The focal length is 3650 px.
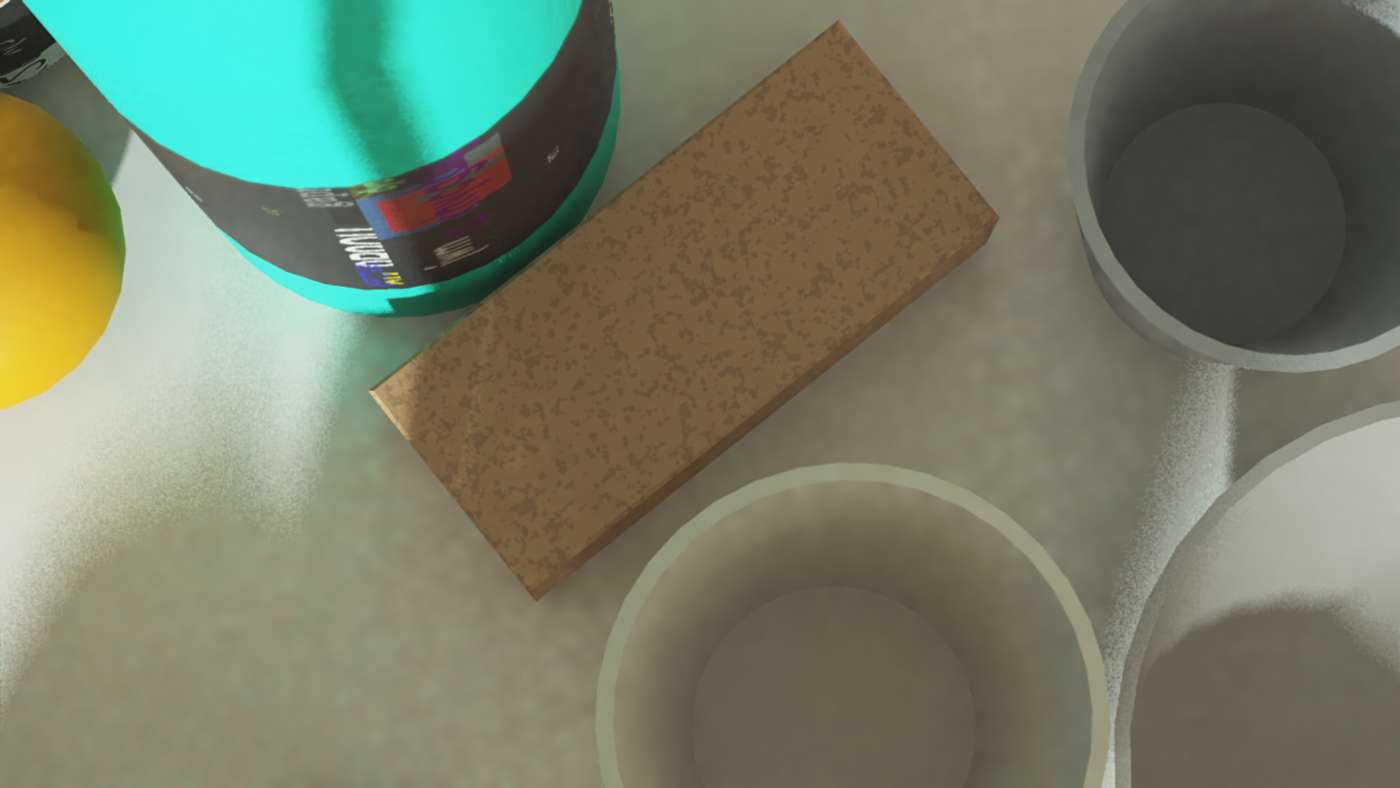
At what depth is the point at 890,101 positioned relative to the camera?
68.7 cm

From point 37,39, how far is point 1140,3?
0.696ft

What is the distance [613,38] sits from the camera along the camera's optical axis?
0.66 metres

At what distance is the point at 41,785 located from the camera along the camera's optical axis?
0.71 meters

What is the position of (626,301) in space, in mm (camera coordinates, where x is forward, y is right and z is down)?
(683, -14, -17)

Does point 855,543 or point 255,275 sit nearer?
point 855,543

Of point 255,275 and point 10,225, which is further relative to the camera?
point 255,275

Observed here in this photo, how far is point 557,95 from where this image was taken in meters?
0.59

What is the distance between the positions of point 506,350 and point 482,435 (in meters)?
0.02

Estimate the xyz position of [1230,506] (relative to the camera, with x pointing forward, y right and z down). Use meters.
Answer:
(0.679, 0.099, 0.021)

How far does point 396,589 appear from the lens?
2.334 feet

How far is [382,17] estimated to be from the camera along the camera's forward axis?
0.48m

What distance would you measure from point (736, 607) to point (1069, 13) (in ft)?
0.45

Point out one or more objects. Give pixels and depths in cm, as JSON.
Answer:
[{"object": "cup", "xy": [1245, 178], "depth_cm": 71.6}]

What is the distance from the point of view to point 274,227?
61.3 centimetres

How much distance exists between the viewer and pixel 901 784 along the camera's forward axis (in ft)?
2.31

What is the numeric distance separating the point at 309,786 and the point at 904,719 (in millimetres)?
116

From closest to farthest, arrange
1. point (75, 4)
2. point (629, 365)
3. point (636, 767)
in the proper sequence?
point (75, 4), point (636, 767), point (629, 365)
